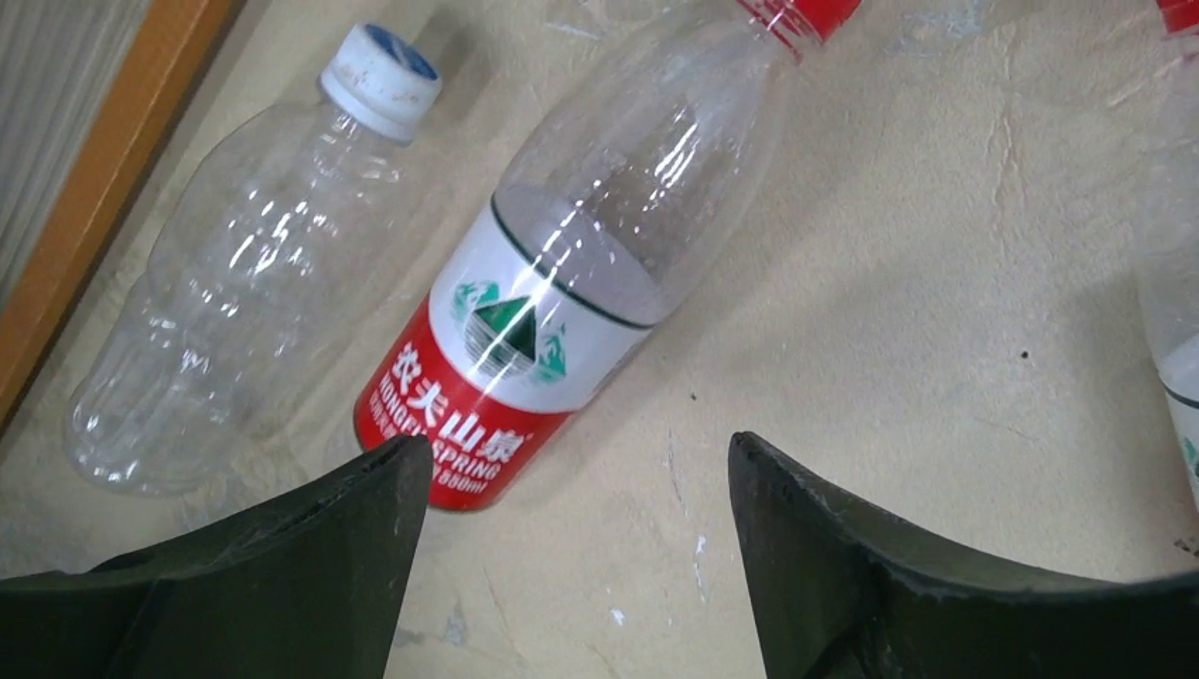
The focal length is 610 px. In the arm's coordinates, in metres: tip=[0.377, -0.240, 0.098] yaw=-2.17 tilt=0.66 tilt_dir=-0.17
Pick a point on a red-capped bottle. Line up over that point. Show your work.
Red-capped bottle: pixel (605, 225)
Spot straight below the gripper: (654, 359)
Error right in the image: about -0.003 m
Error up in the image: about 0.050 m
Image right, in the arm's axes = (cos(yaw), sin(yaw)) = (cos(-2.17), sin(-2.17)) = (-0.564, -0.826)
Image up, in the arm's axes = (-sin(yaw), cos(yaw)) = (0.826, -0.564)
Move = error right * image right + error up * image up = -0.003 * (-0.564, -0.826) + 0.050 * (0.826, -0.564) = (0.043, -0.026) m
New position = tip + move = (0.377, -0.240) + (0.043, -0.026) = (0.420, -0.266) m
Length of the move = sqrt(0.043^2 + (-0.026)^2) = 0.050 m
Lined up already (within 0.02 m)? 0.050 >= 0.02, so no
